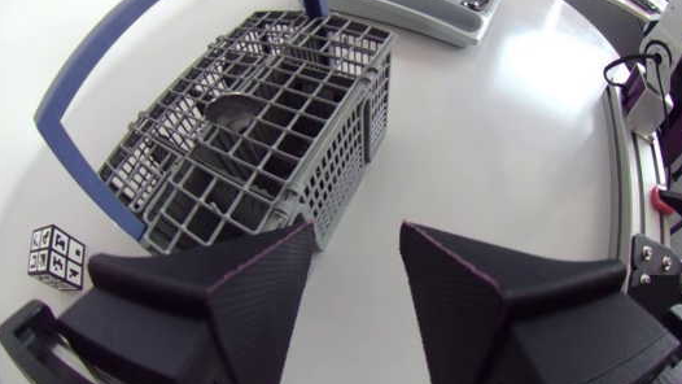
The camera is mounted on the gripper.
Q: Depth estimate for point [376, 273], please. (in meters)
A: Close to 0.237 m.
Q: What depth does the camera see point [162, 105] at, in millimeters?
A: Close to 184 mm.
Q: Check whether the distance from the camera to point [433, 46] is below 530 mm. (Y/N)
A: Y
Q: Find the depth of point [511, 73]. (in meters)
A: Around 0.341 m.
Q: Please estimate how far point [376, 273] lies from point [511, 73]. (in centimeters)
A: About 33.1 cm apart.
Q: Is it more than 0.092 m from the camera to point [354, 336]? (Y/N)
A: Y
